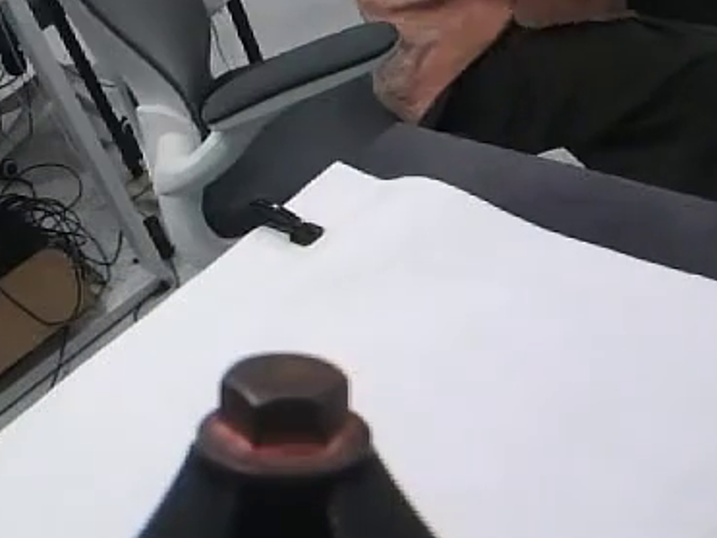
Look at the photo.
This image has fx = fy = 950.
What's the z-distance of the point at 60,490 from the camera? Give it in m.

roughly 0.578 meters

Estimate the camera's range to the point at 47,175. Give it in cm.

roughly 255.9 centimeters

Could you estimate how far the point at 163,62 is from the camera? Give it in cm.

roughly 103.4 centimeters

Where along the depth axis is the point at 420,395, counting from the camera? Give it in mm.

roughly 555 millimeters

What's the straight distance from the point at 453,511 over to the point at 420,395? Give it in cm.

roughly 8.3 centimeters

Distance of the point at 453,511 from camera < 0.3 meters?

no

